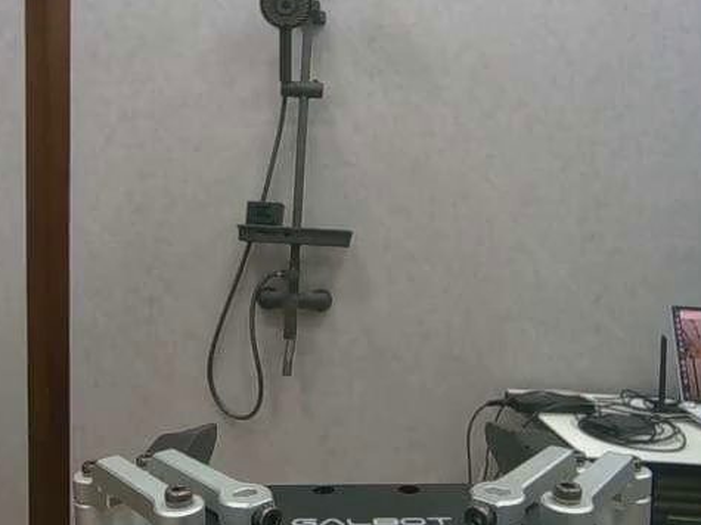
**Say the depth of the surface at <669, 484>. Reply in plain English.**
In this image, the depth of the surface at <669, 484> is roughly 1.07 meters.

**What's the length of the vector from the surface at <312, 213> to the surface at <478, 401>? Reply in plain English.**
The distance from the surface at <312, 213> to the surface at <478, 401> is 0.69 meters.

**Give the 3D distance separating the surface at <264, 199> and the surface at <248, 322>. Reply in plain English.**
Straight-line distance, the surface at <264, 199> to the surface at <248, 322>: 0.33 meters.

**Compute the depth of the surface at <312, 213> in camera coordinates. Reply in plain English.**
The depth of the surface at <312, 213> is 1.45 meters.

**In this picture, how far from the camera is the surface at <478, 401>? Reply in plain English.**
From the look of it, the surface at <478, 401> is 1.49 meters from the camera.

**please estimate depth for the surface at <264, 199>
Reply in plain English.**
The camera sees the surface at <264, 199> at a depth of 1.44 meters.

